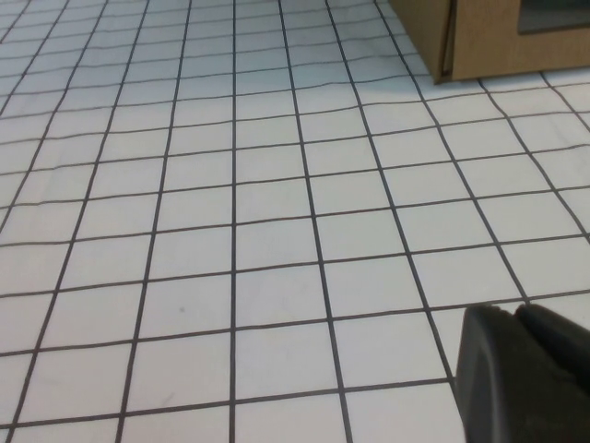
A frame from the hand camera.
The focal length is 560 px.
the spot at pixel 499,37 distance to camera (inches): 6
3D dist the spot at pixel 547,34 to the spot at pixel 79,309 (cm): 14
